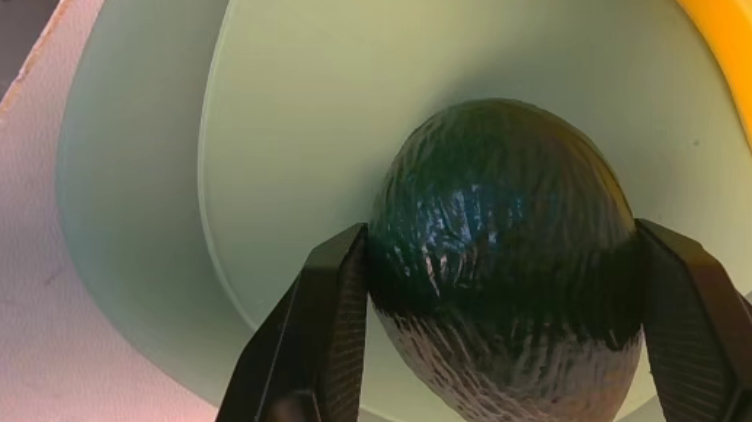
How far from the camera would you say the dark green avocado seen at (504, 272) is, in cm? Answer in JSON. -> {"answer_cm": 10.7}
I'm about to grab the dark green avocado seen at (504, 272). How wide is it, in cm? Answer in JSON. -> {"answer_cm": 6.8}
